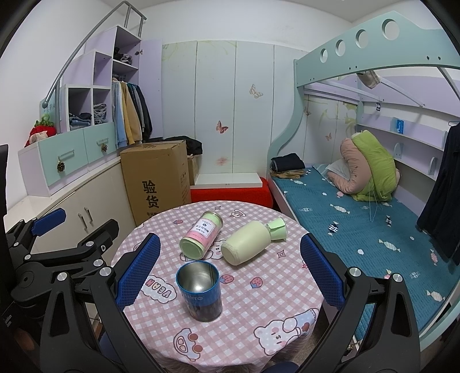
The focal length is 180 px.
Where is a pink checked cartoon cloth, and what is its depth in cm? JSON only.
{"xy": [259, 301], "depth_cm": 30.3}
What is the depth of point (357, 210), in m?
1.106
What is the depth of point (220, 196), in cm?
164.3
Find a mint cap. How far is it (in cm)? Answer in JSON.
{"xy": [277, 230], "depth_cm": 45.5}
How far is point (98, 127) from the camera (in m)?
0.959
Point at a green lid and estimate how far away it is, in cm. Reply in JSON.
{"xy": [191, 249], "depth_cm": 40.4}
